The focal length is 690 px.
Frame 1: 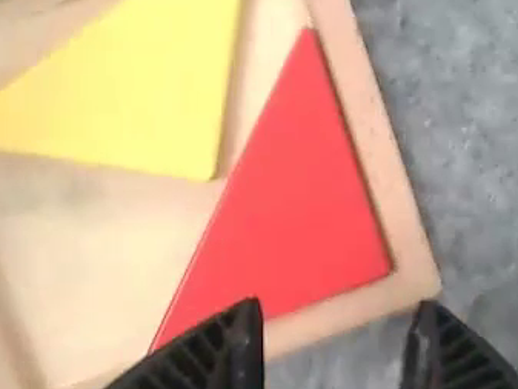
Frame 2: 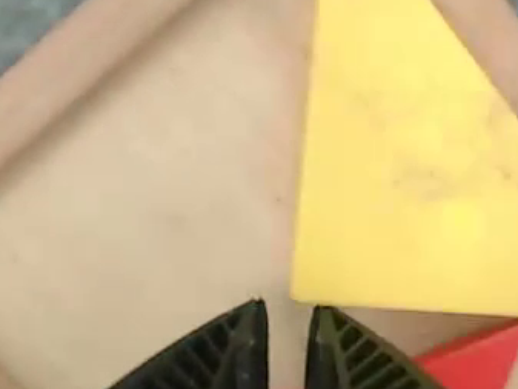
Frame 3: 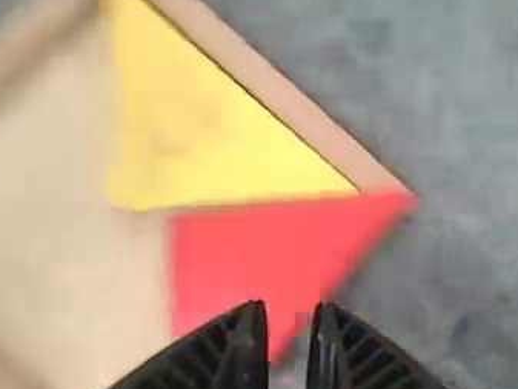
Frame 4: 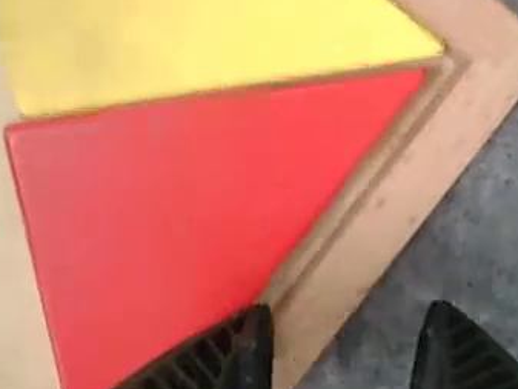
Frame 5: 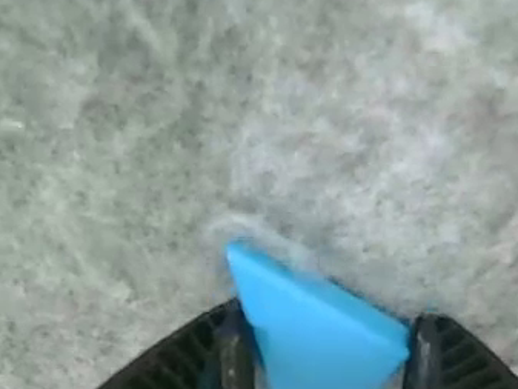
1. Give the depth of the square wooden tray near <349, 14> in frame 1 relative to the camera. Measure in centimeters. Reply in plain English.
The distance from the camera to the square wooden tray near <349, 14> in frame 1 is 18.6 centimeters.
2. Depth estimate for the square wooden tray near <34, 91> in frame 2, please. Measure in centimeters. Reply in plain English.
Looking through the camera, the square wooden tray near <34, 91> in frame 2 is about 11.9 centimeters away.
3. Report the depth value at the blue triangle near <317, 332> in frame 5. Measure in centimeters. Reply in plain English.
The blue triangle near <317, 332> in frame 5 is at a depth of 11.1 centimeters.
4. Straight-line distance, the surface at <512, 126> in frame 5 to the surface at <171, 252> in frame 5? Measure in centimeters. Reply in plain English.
The Euclidean distance from the surface at <512, 126> in frame 5 to the surface at <171, 252> in frame 5 measures 5.7 centimeters.
